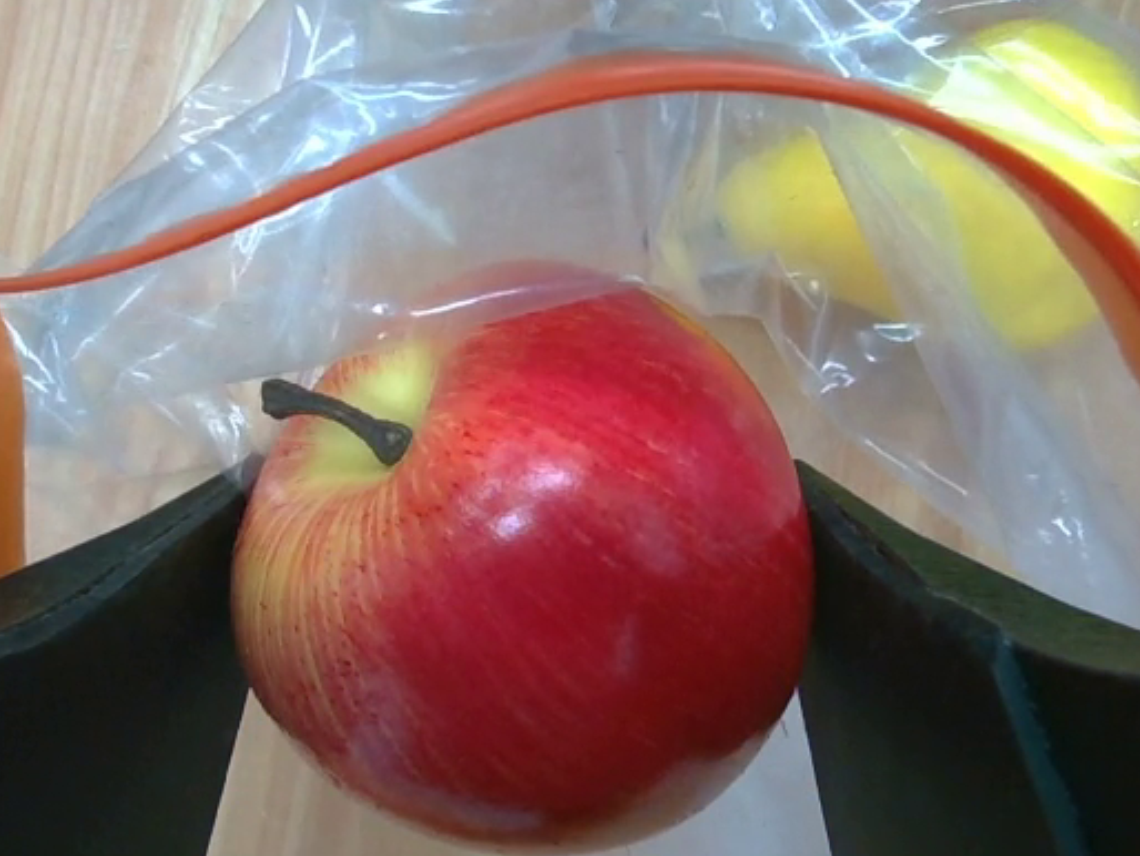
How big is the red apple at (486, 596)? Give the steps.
Physical size ~ 7.3 cm
Opposite edges: (245, 659), (805, 515)
Apparent size = sqrt((805 - 245)**2 + (659 - 515)**2) = 578 px
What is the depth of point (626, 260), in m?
0.216
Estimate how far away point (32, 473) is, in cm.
19.5
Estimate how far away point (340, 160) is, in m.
0.209
